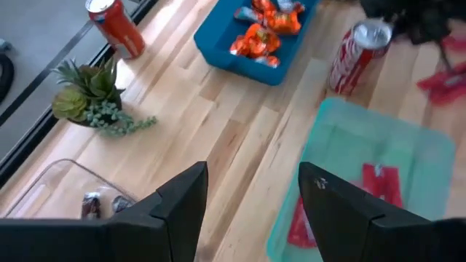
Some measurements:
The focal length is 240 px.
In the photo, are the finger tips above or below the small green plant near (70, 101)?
below

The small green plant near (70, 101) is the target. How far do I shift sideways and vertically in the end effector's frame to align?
292 millimeters to the left and 30 millimeters down

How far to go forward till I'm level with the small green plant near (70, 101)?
296 millimeters

